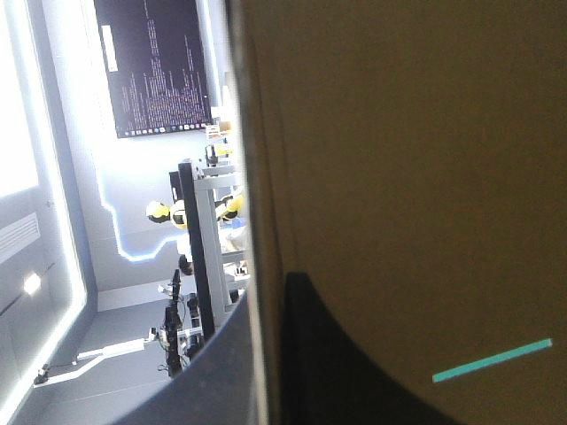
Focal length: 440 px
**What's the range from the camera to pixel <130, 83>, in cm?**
442.0 centimeters.

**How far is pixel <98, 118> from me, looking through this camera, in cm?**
443.2 centimeters.

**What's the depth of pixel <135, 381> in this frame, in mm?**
3660 millimeters.

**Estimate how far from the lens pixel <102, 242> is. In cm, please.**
457.6 centimeters.

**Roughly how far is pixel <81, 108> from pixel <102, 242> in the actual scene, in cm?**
137.6 centimeters.

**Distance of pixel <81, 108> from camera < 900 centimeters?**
Yes.

